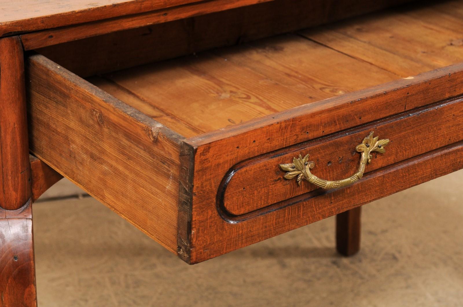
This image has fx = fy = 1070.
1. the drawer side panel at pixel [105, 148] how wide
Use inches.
4.5
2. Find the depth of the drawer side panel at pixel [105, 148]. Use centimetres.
127.5
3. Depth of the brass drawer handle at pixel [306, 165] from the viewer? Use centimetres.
125.8
